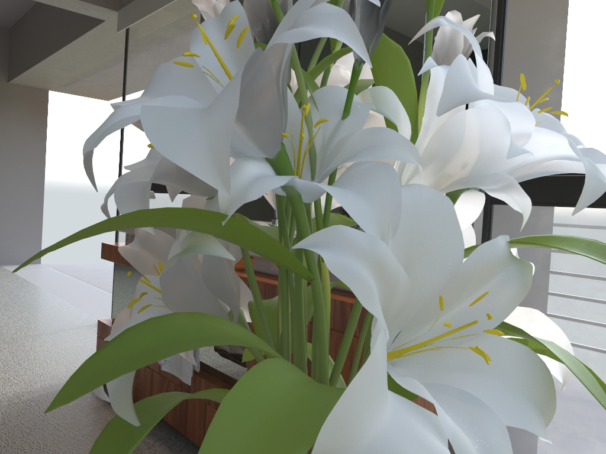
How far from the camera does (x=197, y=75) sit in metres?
0.39

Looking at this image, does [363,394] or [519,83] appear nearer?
[363,394]

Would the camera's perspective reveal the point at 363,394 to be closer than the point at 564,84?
Yes

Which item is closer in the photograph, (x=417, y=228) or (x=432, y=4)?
(x=417, y=228)

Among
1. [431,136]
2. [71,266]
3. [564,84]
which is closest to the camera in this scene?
[431,136]

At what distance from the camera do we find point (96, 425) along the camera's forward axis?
2.16 meters

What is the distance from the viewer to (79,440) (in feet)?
6.63

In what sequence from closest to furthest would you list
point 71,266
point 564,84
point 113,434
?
point 113,434 < point 564,84 < point 71,266

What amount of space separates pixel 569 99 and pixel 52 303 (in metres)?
4.33

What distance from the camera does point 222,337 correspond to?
0.34m

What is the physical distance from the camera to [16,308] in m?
4.25

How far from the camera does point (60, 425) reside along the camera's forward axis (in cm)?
214

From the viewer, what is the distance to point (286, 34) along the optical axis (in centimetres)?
27

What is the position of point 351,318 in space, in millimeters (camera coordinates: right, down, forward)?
(39, 78, 423)

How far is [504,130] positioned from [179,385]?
75.3 inches

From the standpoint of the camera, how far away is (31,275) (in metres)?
6.01

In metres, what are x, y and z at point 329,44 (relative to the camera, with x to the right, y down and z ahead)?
(0.13, -0.83, 2.44)

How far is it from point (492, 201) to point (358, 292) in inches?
55.6

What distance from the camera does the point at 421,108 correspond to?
467mm

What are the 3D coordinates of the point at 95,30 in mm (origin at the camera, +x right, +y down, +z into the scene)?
(-1712, -1581, 4331)

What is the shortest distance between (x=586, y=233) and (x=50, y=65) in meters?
5.33

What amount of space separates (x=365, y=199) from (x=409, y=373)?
13cm

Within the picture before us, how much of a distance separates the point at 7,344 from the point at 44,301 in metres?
1.42
